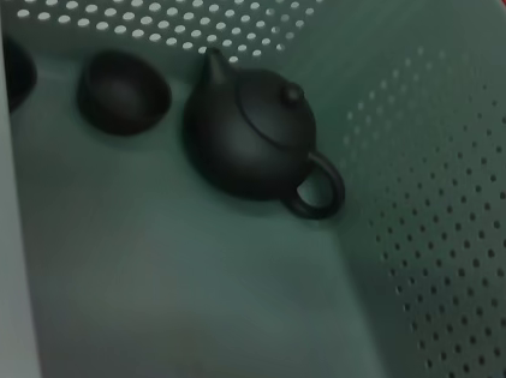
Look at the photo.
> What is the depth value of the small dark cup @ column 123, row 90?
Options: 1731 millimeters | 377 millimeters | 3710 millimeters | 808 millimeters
377 millimeters
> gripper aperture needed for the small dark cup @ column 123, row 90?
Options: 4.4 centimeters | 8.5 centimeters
4.4 centimeters
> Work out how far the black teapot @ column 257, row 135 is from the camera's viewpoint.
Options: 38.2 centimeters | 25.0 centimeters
38.2 centimeters
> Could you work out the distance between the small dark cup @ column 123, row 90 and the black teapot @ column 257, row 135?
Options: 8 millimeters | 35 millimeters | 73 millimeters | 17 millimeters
73 millimeters
